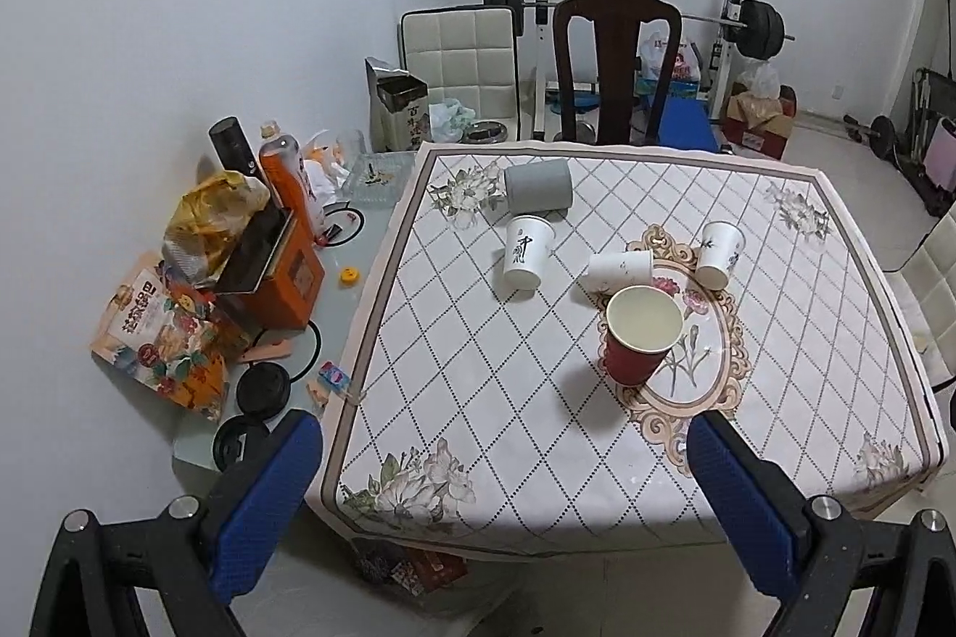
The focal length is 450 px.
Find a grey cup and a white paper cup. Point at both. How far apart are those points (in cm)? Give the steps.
Grey cup: at (539, 188), depth: about 70.5 cm
White paper cup: at (620, 272), depth: about 58.7 cm
Offset in the image plane: about 16.9 cm
Depth offset = 70.5 - 58.7 = 11.8 cm
Total distance = sqrt(offset in the image plane^2 + depth offset^2) = sqrt(16.9^2 + 11.8^2) = 20.6 cm
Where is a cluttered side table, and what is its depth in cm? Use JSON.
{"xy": [373, 253], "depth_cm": 72.1}
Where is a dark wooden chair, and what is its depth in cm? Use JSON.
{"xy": [616, 67], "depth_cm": 129.6}
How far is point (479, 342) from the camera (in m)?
0.594
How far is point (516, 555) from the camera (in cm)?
50.0
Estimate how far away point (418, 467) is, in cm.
48.6
